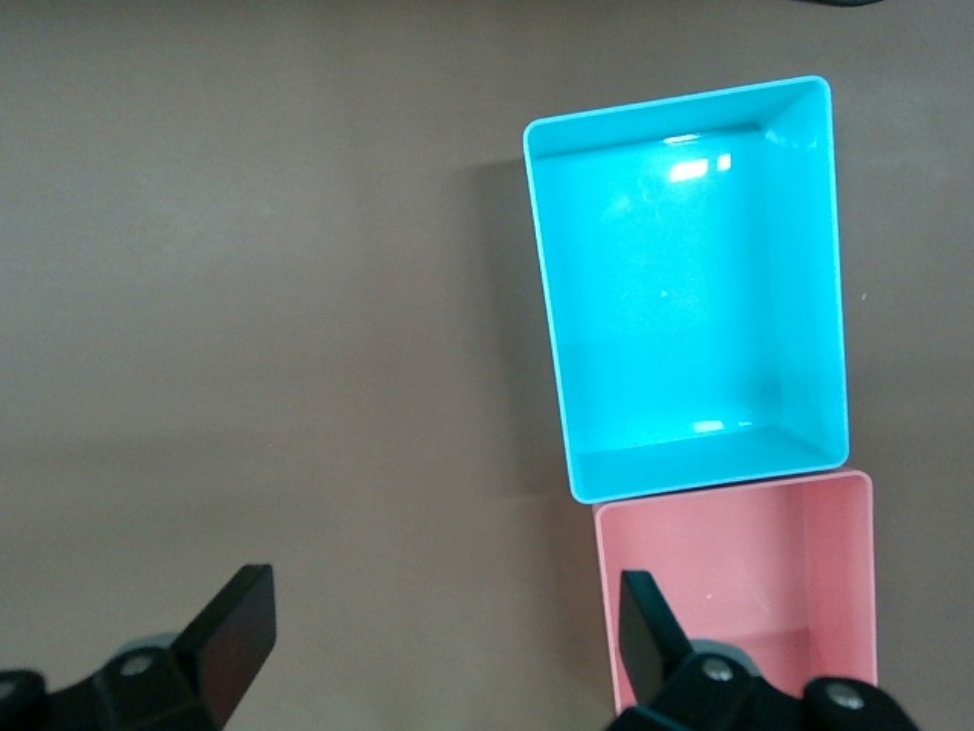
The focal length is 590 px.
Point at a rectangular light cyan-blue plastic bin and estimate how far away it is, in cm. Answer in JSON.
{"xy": [688, 220], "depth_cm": 56.3}
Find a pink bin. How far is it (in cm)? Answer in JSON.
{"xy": [758, 564], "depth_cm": 61.0}
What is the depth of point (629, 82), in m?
0.545
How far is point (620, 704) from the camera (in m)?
0.613
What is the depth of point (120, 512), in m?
0.615
